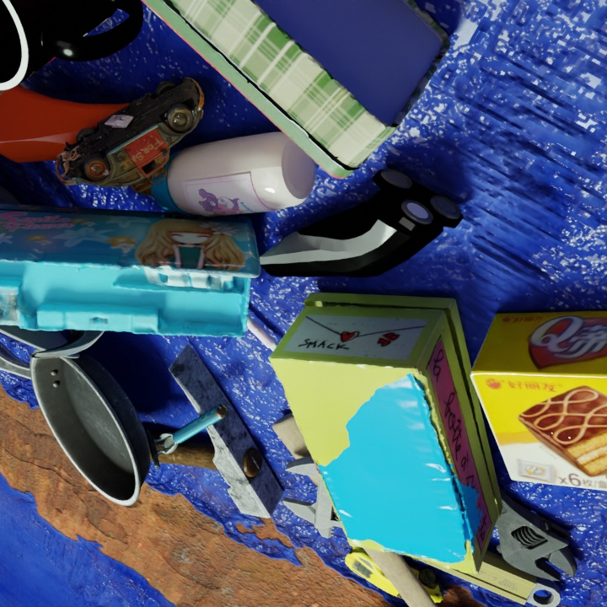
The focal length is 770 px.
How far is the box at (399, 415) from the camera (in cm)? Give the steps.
Edge pixels: (354, 294), (415, 557)
Physical size: about 20.8 cm
Size in the image = sqrt((415 - 354)^2 + (557 - 294)^2) = 270 px
Distance from the camera = focal length * physical size / size in the image = 770 * 20.8 / 270 = 59.3 cm
